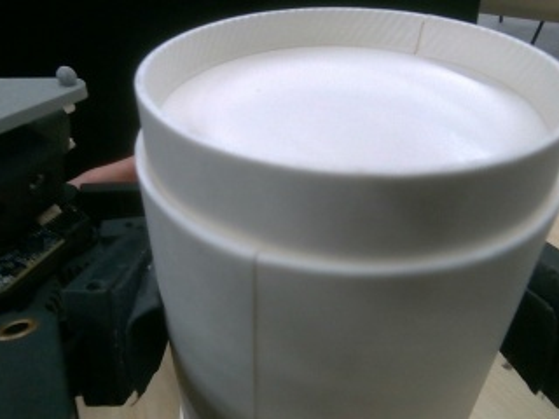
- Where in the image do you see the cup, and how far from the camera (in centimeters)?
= (x=353, y=219), 4 cm
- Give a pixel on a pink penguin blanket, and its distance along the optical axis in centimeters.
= no pink penguin blanket in this image
